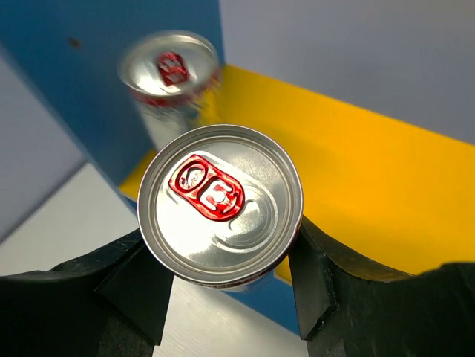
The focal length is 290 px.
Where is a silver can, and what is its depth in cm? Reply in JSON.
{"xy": [220, 204], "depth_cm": 8.8}
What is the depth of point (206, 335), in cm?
44.4
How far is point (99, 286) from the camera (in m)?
0.067
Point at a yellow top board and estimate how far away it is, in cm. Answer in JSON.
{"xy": [388, 182], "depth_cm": 26.1}
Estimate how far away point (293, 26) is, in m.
0.412
